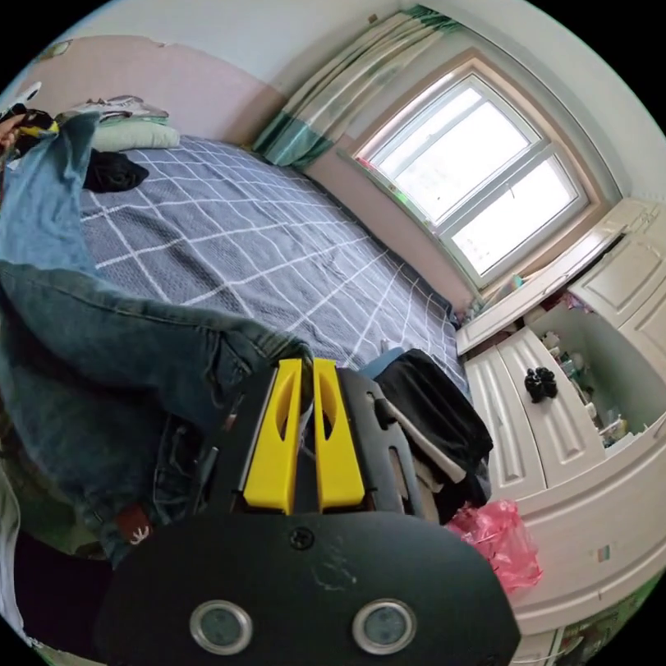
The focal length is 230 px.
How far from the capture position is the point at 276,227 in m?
0.89

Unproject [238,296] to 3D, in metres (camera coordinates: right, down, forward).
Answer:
(-0.230, -0.093, 0.538)

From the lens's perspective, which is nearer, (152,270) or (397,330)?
(152,270)

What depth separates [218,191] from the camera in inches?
30.63

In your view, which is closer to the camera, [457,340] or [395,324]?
[395,324]

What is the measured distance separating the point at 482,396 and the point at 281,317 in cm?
112.0

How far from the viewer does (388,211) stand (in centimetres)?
172.1

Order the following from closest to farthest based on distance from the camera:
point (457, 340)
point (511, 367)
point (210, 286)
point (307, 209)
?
point (210, 286), point (511, 367), point (307, 209), point (457, 340)

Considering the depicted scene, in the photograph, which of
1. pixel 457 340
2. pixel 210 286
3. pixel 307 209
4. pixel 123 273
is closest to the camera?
pixel 123 273

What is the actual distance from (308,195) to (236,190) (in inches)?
30.36

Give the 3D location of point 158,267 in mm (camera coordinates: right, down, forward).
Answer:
(-383, -159, 418)

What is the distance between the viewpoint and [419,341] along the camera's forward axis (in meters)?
1.19

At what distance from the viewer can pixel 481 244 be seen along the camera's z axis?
1.76 meters

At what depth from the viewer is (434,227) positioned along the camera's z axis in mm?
1771

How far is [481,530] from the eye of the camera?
16.43 inches

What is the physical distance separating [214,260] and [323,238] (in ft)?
2.38

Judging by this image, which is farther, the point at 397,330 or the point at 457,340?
the point at 457,340

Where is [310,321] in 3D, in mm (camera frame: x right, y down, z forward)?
(-66, -35, 690)

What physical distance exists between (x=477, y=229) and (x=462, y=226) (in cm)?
15.0

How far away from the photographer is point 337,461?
0.06 metres

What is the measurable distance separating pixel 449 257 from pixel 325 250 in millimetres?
1203

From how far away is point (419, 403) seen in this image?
0.38 metres

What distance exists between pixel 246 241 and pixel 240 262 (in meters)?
0.12
